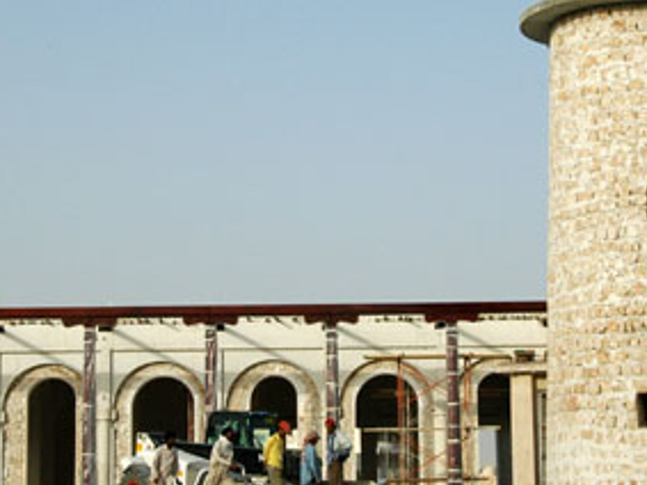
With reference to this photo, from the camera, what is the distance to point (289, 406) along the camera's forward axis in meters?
41.9

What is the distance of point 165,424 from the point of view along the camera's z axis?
143 ft

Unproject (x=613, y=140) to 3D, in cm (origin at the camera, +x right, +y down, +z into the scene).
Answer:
(397, -139, 2160)

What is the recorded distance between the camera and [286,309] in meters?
34.6

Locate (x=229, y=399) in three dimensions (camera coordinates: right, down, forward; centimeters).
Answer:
(-205, 343, 3500)

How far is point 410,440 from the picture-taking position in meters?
35.8

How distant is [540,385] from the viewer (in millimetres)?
30259

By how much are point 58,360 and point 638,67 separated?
58.8ft

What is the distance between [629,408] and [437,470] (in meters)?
13.7

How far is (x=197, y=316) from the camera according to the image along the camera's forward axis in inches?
1379

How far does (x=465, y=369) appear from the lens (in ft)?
108

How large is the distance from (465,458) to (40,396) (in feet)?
35.2

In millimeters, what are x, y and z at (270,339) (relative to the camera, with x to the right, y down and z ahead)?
(-1153, 2131, 35001)

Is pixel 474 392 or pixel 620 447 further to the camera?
pixel 474 392

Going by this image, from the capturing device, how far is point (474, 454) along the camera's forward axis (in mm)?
34470

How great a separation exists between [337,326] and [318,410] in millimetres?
1931

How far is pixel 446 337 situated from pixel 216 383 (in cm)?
485

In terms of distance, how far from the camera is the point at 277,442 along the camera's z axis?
76.4ft

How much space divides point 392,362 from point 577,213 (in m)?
13.2

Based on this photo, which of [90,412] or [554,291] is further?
[90,412]

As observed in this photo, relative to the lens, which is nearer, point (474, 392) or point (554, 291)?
point (554, 291)
